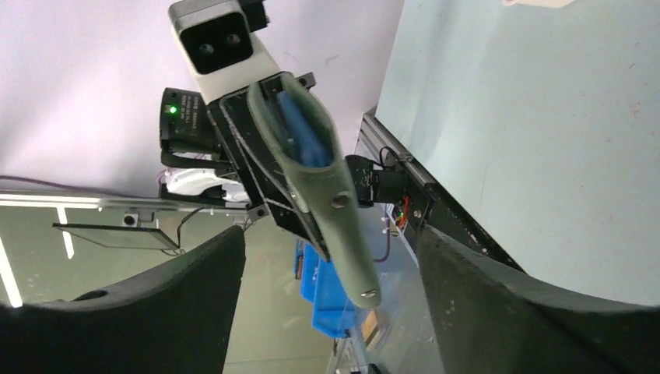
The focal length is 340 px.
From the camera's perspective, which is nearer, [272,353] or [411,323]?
[411,323]

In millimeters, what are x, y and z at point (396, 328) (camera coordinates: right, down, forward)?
(123, 268, 640)

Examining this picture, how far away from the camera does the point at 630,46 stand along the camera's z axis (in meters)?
0.283

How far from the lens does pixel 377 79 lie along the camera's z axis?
847 mm

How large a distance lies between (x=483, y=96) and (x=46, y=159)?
3.096 ft

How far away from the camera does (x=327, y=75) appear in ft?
2.671

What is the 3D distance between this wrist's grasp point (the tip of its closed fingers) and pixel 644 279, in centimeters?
27.7

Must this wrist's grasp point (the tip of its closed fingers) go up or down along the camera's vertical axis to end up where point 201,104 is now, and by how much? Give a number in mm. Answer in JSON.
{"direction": "up", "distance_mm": 91}

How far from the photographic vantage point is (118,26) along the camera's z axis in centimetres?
67.1

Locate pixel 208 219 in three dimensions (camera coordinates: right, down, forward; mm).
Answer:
(-352, 88, 950)

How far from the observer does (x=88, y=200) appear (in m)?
0.835

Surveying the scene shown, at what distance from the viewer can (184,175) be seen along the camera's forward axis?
484mm

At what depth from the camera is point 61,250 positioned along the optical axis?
39.91 inches

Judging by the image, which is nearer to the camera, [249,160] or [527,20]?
[249,160]

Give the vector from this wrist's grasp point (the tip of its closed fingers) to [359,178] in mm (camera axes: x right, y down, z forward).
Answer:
(46, -34, 431)

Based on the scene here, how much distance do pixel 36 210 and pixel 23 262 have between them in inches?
9.92

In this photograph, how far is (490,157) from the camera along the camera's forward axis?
17.06 inches

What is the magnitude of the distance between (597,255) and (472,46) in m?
0.326

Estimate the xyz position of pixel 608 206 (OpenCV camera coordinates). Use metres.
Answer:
(0.242, 0.015, 0.291)

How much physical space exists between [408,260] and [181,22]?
530 millimetres

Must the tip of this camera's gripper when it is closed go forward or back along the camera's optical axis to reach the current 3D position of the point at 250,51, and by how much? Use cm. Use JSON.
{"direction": "forward", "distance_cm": 7.9}

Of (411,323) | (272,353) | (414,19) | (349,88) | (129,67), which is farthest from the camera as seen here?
(272,353)

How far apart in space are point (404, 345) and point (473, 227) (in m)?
0.282

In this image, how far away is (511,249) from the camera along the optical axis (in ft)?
1.280

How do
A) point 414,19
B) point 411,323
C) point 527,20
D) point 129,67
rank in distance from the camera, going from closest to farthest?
point 527,20
point 411,323
point 414,19
point 129,67

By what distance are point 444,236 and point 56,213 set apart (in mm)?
1134

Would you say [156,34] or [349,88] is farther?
[349,88]
